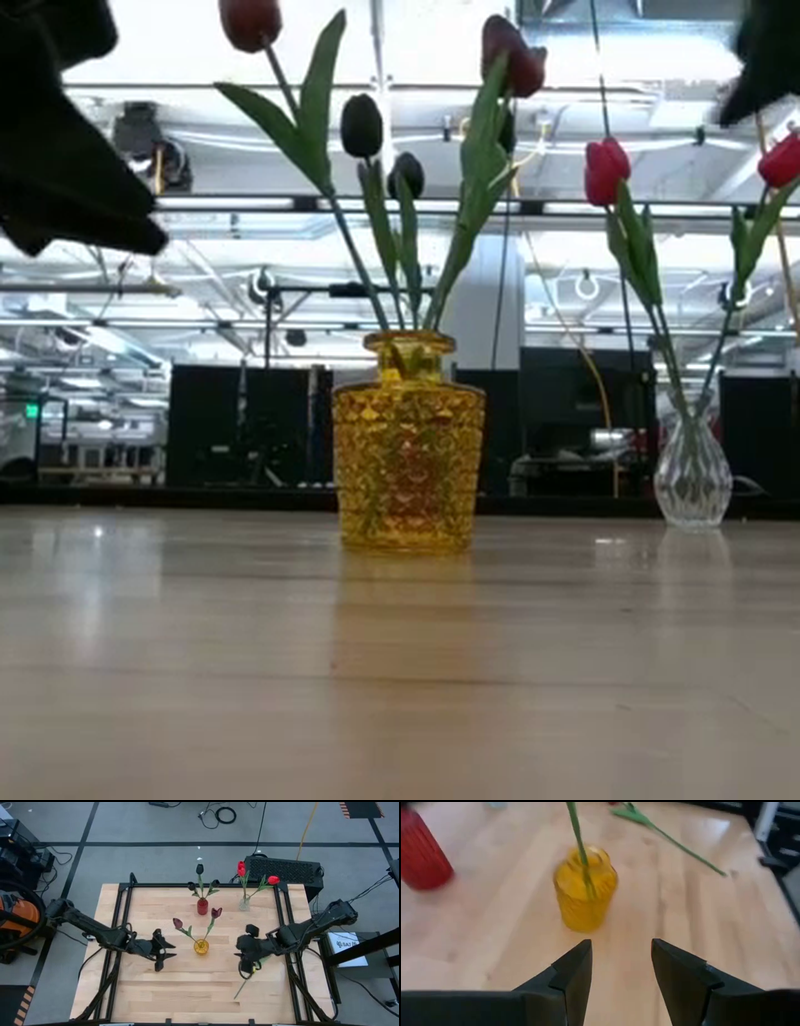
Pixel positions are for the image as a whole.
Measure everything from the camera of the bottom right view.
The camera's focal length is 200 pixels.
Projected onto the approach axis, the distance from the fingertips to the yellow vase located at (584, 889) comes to 0.10m.
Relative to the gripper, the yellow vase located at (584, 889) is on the left.
